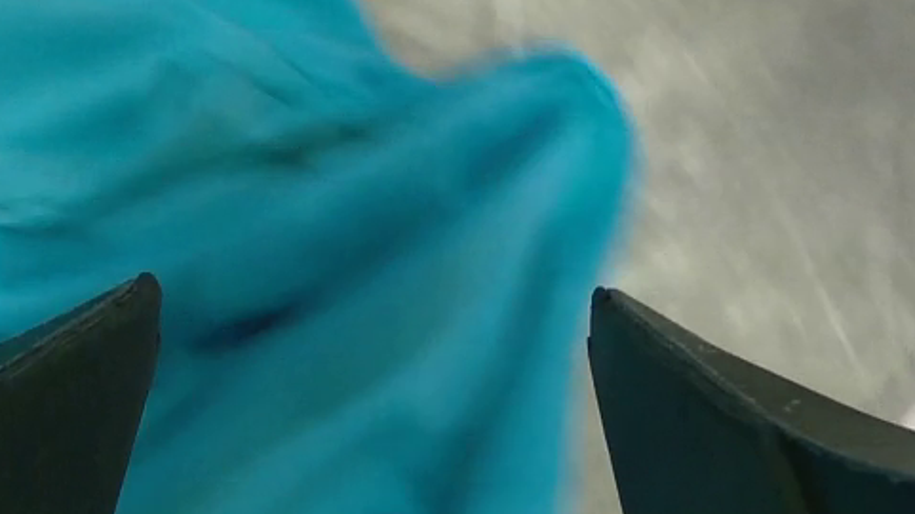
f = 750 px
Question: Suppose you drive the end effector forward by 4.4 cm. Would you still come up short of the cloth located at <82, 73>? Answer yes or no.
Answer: Yes.

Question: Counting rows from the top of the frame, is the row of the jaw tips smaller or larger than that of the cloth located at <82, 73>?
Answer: Larger.

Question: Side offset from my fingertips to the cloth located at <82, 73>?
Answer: Left 87 mm.

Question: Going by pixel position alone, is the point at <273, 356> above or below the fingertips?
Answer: Below.

